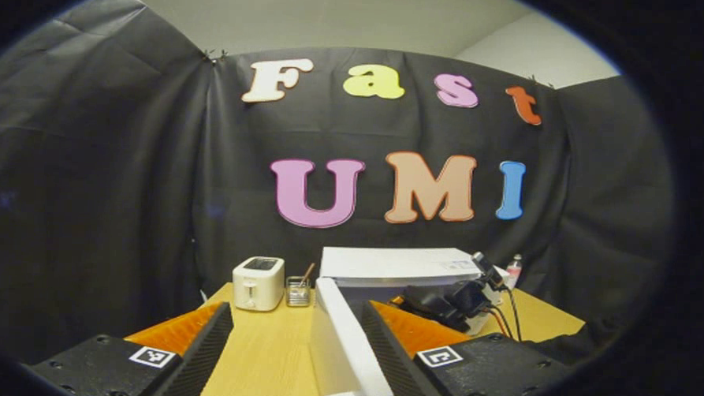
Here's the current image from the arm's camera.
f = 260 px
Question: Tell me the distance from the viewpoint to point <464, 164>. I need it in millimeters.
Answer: It's roughly 873 mm from the lens.

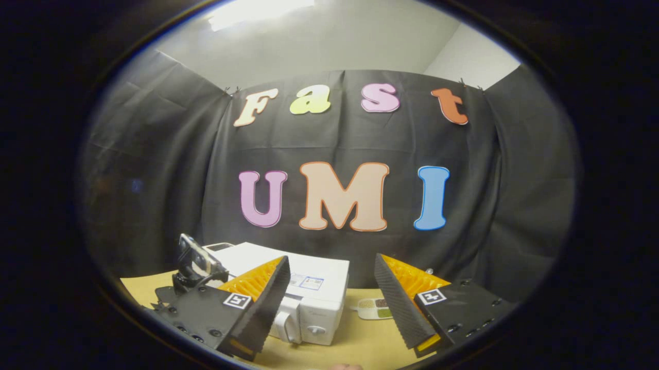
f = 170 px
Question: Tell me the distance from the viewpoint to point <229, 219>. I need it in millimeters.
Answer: It's roughly 761 mm from the lens.

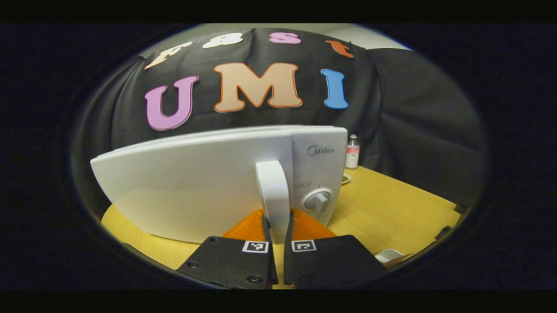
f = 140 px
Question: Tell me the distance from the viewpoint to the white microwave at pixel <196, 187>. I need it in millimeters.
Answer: It's roughly 134 mm from the lens.

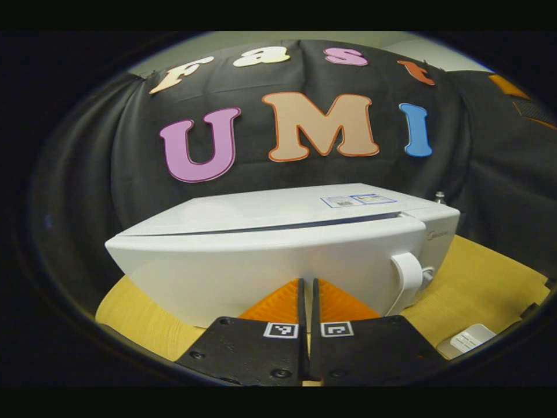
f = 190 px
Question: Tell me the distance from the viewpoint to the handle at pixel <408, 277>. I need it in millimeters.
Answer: It's roughly 117 mm from the lens.

